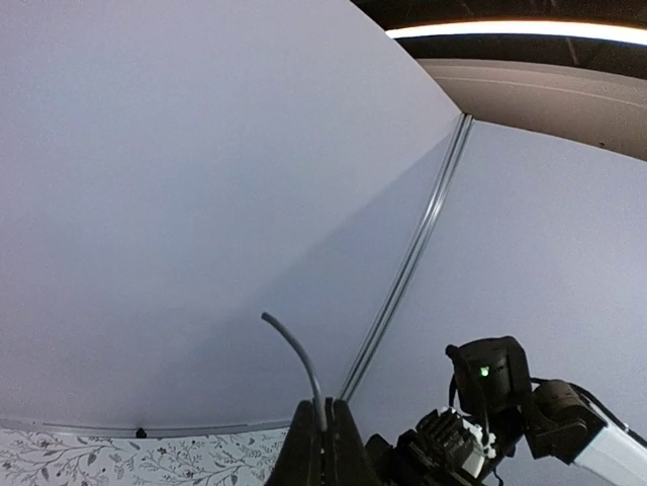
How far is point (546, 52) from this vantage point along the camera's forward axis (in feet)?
6.245

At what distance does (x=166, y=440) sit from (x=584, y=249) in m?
0.958

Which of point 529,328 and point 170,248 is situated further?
point 529,328

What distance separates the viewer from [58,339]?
444 mm

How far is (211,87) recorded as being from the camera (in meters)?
0.474

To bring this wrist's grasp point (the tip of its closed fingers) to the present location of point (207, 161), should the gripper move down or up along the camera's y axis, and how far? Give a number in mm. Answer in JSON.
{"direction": "up", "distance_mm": 173}

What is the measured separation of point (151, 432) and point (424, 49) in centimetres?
322.9

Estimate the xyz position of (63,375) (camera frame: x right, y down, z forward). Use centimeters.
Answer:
(-45.8, 24.2, 46.2)

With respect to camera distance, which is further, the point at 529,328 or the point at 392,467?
the point at 529,328

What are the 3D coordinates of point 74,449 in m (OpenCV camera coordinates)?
(-0.451, 0.383, 0.437)

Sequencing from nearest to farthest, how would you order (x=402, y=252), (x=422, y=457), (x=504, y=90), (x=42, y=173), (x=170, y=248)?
(x=422, y=457) → (x=42, y=173) → (x=170, y=248) → (x=402, y=252) → (x=504, y=90)

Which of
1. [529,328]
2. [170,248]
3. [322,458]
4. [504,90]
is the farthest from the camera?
[504,90]

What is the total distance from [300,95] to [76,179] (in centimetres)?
39.0

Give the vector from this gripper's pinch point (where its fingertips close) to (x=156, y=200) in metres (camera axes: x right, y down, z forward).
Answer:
(-0.252, -0.110, 0.391)

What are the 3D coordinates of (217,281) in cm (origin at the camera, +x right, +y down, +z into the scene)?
(-18.5, 7.7, 59.7)

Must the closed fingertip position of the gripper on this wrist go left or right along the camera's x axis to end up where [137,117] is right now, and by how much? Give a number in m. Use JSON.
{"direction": "left", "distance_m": 0.263}

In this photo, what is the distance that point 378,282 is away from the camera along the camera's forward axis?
86.1 centimetres

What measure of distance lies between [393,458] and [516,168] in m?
0.724

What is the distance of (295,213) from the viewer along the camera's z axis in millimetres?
644

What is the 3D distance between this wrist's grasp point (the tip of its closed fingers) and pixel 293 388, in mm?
798

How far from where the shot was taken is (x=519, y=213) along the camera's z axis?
705mm

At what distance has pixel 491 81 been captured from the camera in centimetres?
229.7

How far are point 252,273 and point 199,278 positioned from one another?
103 millimetres

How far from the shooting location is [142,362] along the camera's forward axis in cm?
55.4

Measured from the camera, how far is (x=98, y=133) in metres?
0.400

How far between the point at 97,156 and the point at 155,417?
1.742ft

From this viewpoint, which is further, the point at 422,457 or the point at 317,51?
the point at 317,51
